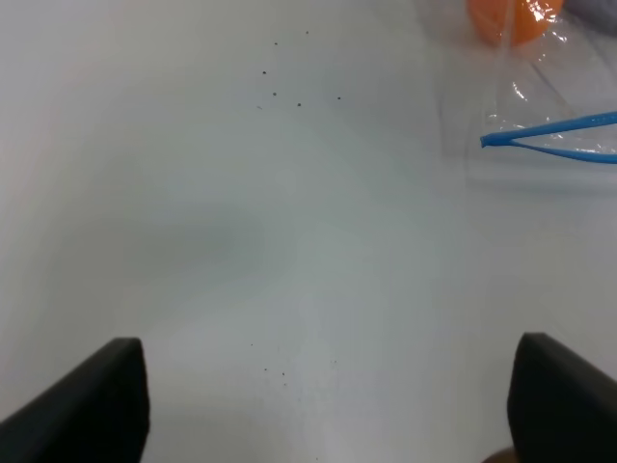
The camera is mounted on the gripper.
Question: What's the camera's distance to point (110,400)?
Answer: 10.3 centimeters

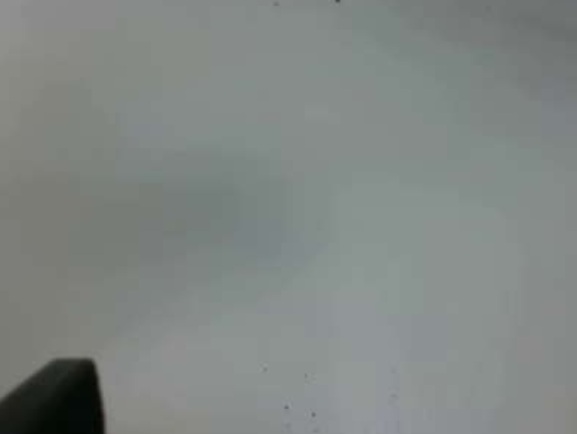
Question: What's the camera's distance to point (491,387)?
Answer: 34.6 centimeters

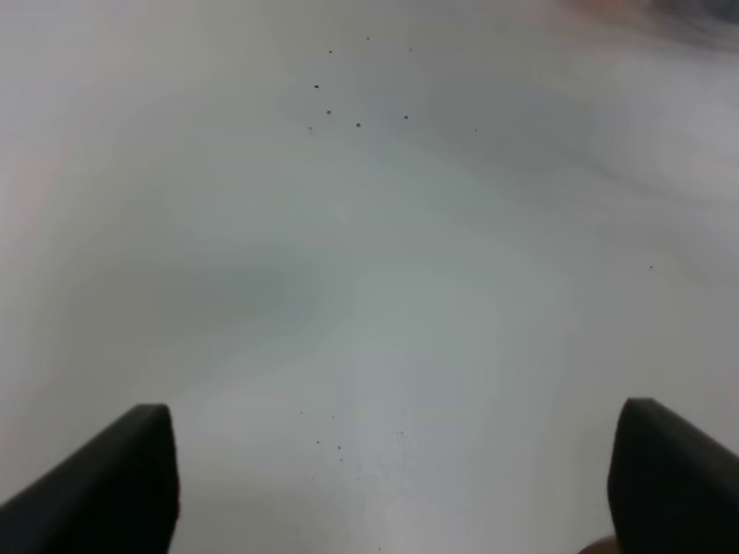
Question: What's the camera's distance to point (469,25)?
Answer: 54.0 centimeters

